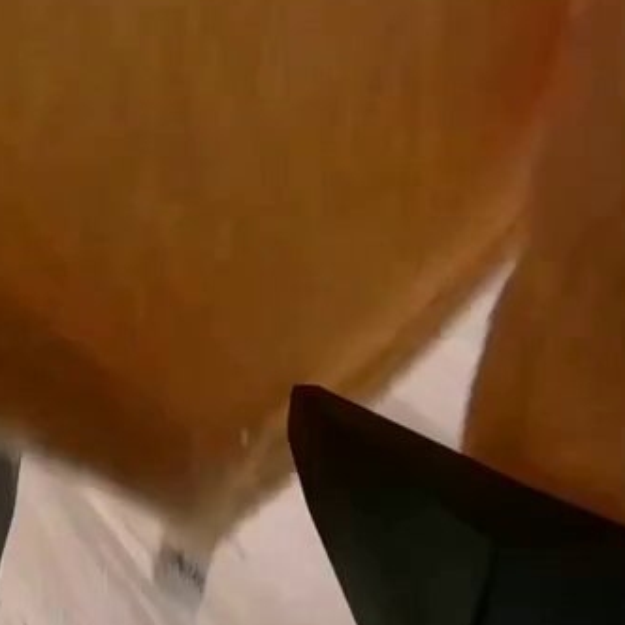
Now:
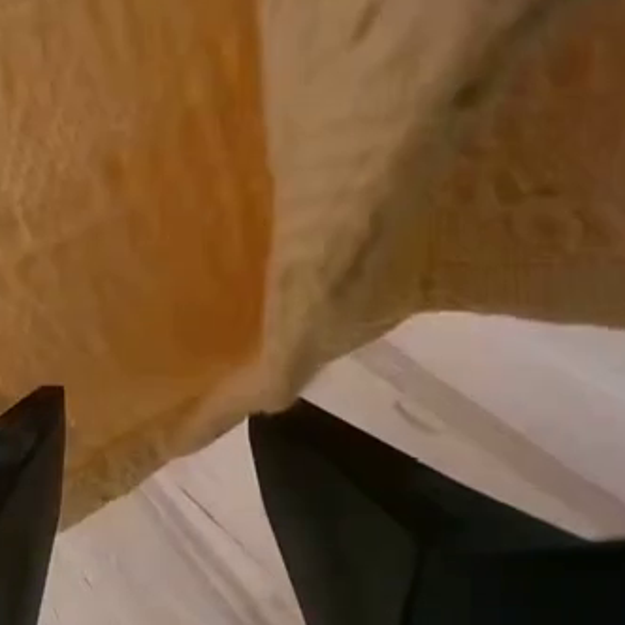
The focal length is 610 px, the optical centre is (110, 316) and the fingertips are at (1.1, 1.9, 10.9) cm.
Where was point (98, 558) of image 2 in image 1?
[44, 608]
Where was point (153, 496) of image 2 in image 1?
[102, 540]
